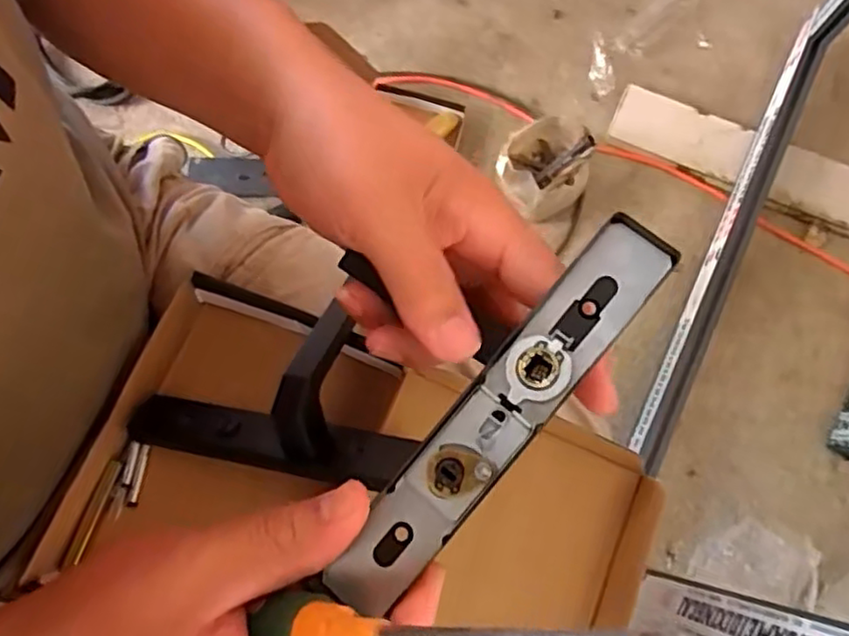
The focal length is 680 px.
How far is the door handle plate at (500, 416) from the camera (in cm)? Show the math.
Edge pixels: (649, 231), (341, 603)
True size ≈ 18.0 cm
Size in the image = √((649 − 341)² + (603 − 231)²) = 483 px
Depth = focal length × true size ÷ size in the image = 680 × 18.0 ÷ 483 = 25.3 cm
